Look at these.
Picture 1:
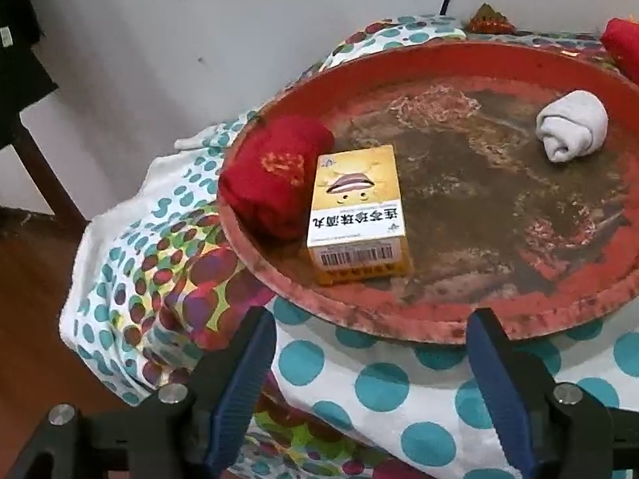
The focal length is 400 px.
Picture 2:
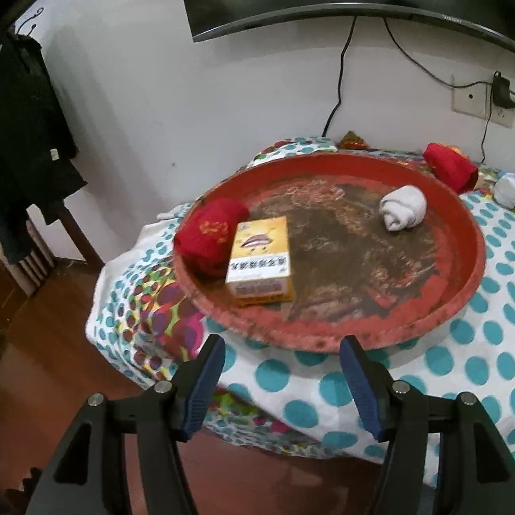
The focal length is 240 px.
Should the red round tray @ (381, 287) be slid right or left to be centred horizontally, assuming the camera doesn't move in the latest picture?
left
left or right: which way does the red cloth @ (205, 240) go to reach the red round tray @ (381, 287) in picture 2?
right
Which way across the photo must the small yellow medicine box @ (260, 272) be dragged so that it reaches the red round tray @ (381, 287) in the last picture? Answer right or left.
right
